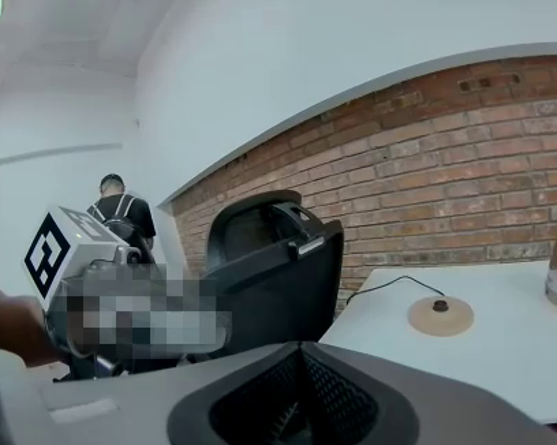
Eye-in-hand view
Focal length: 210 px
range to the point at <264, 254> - 38 centimetres
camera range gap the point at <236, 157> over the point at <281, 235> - 80 centimetres
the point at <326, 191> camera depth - 91 centimetres
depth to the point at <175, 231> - 212 centimetres
